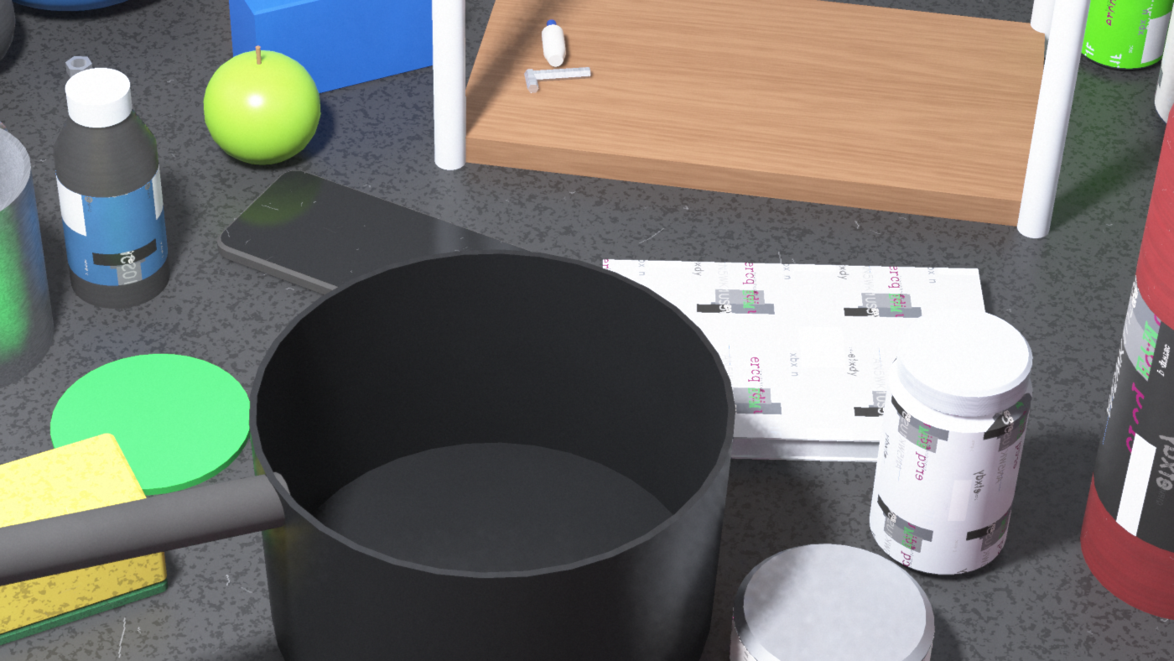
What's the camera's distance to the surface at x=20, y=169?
Around 122 cm.

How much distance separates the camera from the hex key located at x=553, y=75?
I'd estimate 141 cm.

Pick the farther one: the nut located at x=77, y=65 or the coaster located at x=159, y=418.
The nut is further.

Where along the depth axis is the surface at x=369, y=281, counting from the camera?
113 cm.

